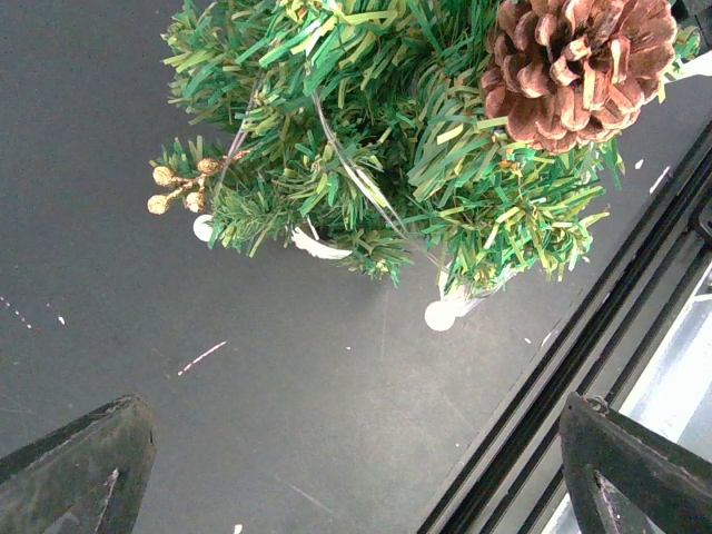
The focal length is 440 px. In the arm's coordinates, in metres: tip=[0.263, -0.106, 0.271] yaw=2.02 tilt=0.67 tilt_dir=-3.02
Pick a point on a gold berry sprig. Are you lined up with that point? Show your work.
Gold berry sprig: at (177, 190)
Spot straight below the gripper: (281, 371)
Offset right in the image ≈ -0.060 m
Offset up in the image ≈ 0.085 m
Image right, in the arm's axes = (cos(yaw), sin(yaw)) = (cos(2.02), sin(2.02)) = (-0.434, 0.901)
Image up, in the arm's axes = (-sin(yaw), cos(yaw)) = (-0.901, -0.434)
Move = offset right × image right + offset up × image up = -0.060 × (-0.434, 0.901) + 0.085 × (-0.901, -0.434) = (-0.051, -0.091) m
Goal = tip + move = (0.263, -0.106) + (-0.051, -0.091) = (0.212, -0.197) m
Distance to move = √((-0.051)² + (-0.091)²) = 0.104 m
Lined up (within 0.02 m)? 0.104 ≥ 0.02, so no
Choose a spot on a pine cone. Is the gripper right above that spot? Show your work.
Pine cone: at (579, 67)
Spot straight below the gripper: (281, 371)
Offset right in the image ≈ 0.045 m
Offset up in the image ≈ 0.078 m
Image right, in the arm's axes = (cos(yaw), sin(yaw)) = (cos(2.02), sin(2.02)) = (-0.434, 0.901)
Image up, in the arm's axes = (-sin(yaw), cos(yaw)) = (-0.901, -0.434)
Move = offset right × image right + offset up × image up = 0.045 × (-0.434, 0.901) + 0.078 × (-0.901, -0.434) = (-0.090, 0.007) m
Goal = tip + move = (0.263, -0.106) + (-0.090, 0.007) = (0.173, -0.099) m
Distance to move = √((-0.090)² + 0.007²) = 0.090 m
Lined up (within 0.02 m)? 0.090 ≥ 0.02, so no
